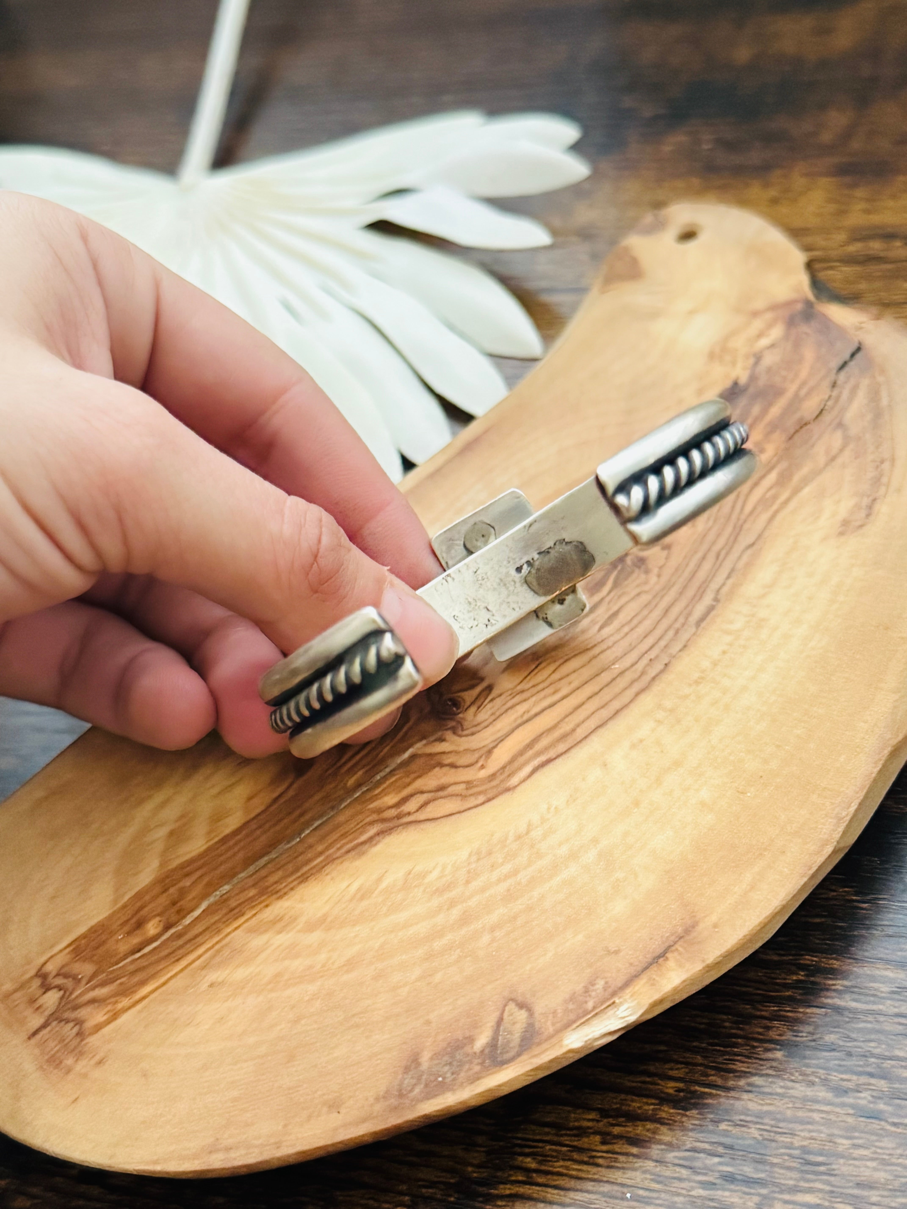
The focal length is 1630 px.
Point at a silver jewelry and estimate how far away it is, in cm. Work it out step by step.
Position in the image: (510, 573)
Opposite edges: (275, 726), (743, 428)
Apparent span = √((743 - 275)² + (726 - 428)²) = 555 px
Actual span ≈ 6.6 cm
Distance = focal length × actual span / apparent span = 1630 × 6.6 / 555 = 19.4 cm
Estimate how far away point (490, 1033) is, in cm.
17.5
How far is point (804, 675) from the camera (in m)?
0.194
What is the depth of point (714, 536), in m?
0.212
